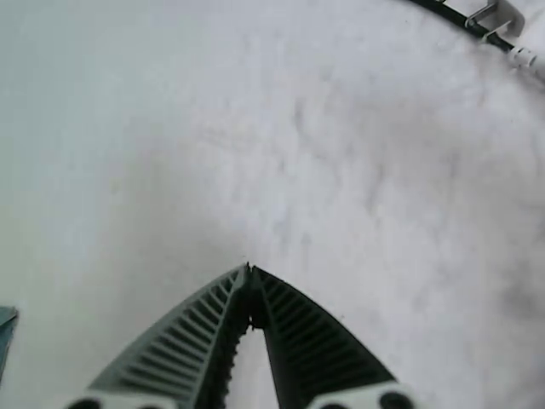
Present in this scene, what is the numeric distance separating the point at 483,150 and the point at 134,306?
0.535 ft

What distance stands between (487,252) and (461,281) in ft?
0.05

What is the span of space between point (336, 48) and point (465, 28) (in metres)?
0.06

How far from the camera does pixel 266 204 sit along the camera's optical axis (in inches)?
6.80

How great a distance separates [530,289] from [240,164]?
125 mm

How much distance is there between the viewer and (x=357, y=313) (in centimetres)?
15.3

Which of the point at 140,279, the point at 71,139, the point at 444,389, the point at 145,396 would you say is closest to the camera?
the point at 145,396

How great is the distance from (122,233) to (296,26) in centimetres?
13.2

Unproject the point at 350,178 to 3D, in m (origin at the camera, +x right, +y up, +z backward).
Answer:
(0.037, 0.009, -0.167)

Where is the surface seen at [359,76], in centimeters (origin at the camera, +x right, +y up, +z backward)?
(4.4, 5.6, -17.7)

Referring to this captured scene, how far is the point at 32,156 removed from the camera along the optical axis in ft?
0.70

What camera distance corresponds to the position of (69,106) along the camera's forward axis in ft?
0.70

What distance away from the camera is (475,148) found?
15.7cm

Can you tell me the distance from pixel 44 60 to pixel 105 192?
97mm

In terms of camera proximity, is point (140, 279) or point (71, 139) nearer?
point (140, 279)

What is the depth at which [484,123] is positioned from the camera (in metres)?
0.16

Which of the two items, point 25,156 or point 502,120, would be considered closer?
point 502,120

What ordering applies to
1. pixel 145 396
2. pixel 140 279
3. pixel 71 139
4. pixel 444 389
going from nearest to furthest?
pixel 145 396 → pixel 444 389 → pixel 140 279 → pixel 71 139

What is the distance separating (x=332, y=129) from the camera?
0.571 ft

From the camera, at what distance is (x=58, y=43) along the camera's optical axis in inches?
8.94

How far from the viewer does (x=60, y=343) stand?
0.18 metres

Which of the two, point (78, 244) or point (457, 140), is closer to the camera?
point (457, 140)

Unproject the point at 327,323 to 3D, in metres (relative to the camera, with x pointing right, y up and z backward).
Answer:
(0.016, -0.032, -0.100)
